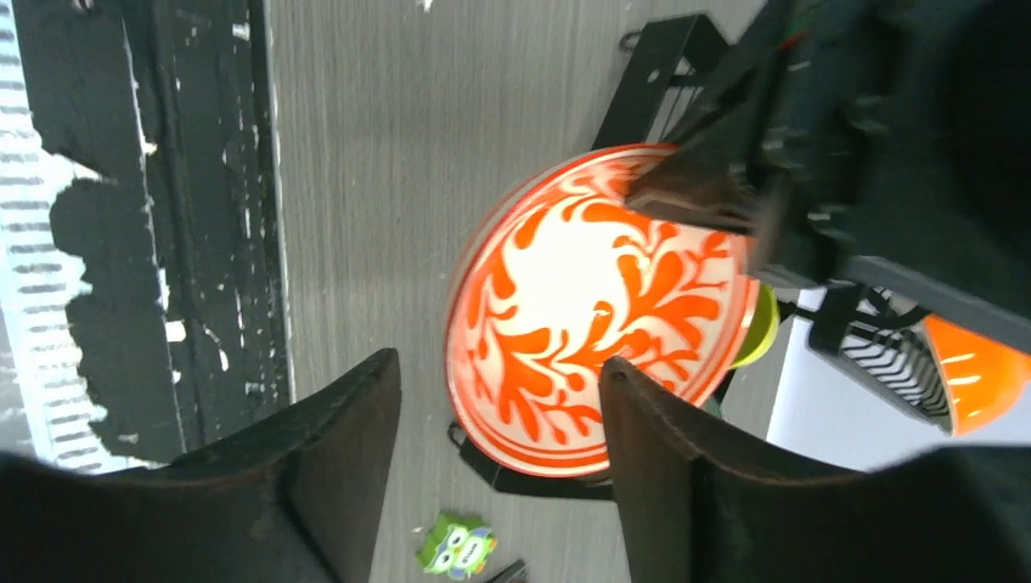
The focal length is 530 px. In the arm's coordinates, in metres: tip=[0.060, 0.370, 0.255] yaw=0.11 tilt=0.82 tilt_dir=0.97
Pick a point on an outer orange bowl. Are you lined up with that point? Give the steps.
Outer orange bowl: at (592, 282)
Going straight down, the gripper lands at: (450, 333)
Gap right in the image: about 0.068 m
Gap up in the image: about 0.006 m
Image right, in the arm's axes = (cos(yaw), sin(yaw)) = (cos(0.11), sin(0.11)) = (0.994, 0.110)
Image up, in the arm's axes = (-sin(yaw), cos(yaw)) = (-0.110, 0.994)
Move = gap right * image right + gap up * image up = 0.068 * (0.994, 0.110) + 0.006 * (-0.110, 0.994) = (0.067, 0.013) m
Target = tip + move = (0.060, 0.370) + (0.067, 0.013) = (0.127, 0.383) m
Length of the move = sqrt(0.067^2 + 0.013^2) = 0.068 m
Lined up (within 0.02 m)? 0.068 >= 0.02, so no
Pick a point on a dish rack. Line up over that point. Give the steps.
Dish rack: at (871, 330)
Going straight down, the gripper lands at: (450, 333)
Gap right in the image: about 0.220 m
Gap up in the image: about -0.032 m
Image right, in the arm's axes = (cos(yaw), sin(yaw)) = (cos(0.11), sin(0.11)) = (0.994, 0.110)
Image up, in the arm's axes = (-sin(yaw), cos(yaw)) = (-0.110, 0.994)
Move = gap right * image right + gap up * image up = 0.220 * (0.994, 0.110) + (-0.032) * (-0.110, 0.994) = (0.222, -0.008) m
Target = tip + move = (0.060, 0.370) + (0.222, -0.008) = (0.282, 0.362) m
Length of the move = sqrt(0.222^2 + (-0.008)^2) = 0.222 m
Lined up to begin with (within 0.02 m)? 0.222 >= 0.02, so no
